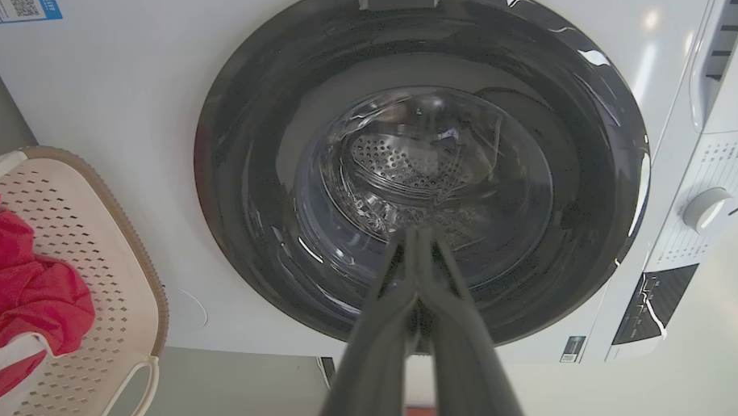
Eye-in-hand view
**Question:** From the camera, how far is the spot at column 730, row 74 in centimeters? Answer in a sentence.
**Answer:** From the lens, the spot at column 730, row 74 is about 31.1 cm away.

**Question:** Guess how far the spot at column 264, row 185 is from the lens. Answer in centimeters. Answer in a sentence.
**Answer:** Seen from the camera, the spot at column 264, row 185 lies at a depth of 45.3 cm.

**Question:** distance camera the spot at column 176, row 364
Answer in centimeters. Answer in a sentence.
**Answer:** The camera's distance to the spot at column 176, row 364 comes out to 74.8 cm.

